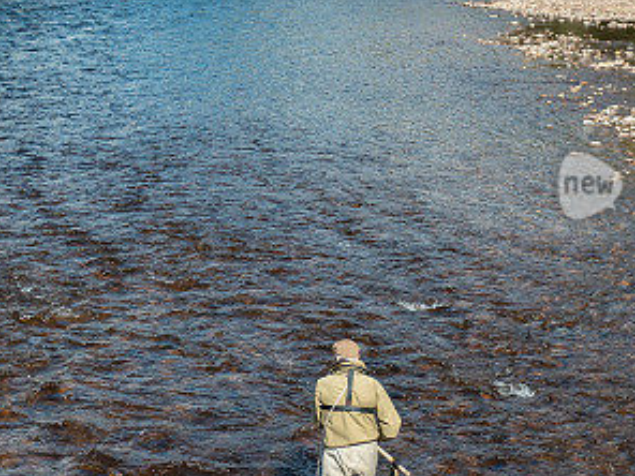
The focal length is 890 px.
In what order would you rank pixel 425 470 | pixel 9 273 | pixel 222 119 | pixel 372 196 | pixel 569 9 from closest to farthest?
1. pixel 425 470
2. pixel 9 273
3. pixel 372 196
4. pixel 222 119
5. pixel 569 9

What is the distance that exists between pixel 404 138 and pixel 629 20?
108 ft

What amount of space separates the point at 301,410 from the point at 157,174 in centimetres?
1234

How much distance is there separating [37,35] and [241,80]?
19188mm

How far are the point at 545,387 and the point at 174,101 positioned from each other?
22231 mm

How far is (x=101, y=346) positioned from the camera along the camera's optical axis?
15.0 m

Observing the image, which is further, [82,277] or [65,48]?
[65,48]

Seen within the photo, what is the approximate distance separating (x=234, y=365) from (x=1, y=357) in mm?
3914

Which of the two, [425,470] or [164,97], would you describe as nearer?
[425,470]

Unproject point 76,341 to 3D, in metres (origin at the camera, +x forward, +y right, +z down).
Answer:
(15.10, -4.23, 1.81)

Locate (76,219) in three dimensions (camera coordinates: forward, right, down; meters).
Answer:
(20.68, -5.83, -0.44)

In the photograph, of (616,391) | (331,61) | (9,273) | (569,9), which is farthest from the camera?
(569,9)

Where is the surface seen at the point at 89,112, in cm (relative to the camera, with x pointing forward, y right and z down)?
(3146, -842, -461)

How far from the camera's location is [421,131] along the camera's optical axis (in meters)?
29.4

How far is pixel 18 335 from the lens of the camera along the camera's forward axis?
15.1 m

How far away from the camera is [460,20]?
57.2 meters

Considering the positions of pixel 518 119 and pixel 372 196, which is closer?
pixel 372 196

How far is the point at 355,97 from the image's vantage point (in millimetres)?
34653

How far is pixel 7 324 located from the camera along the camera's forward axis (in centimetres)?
1545

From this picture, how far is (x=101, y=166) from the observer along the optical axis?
2498 cm

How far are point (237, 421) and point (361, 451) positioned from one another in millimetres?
2983

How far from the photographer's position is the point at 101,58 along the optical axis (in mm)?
42913

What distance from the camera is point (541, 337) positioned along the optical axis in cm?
1623
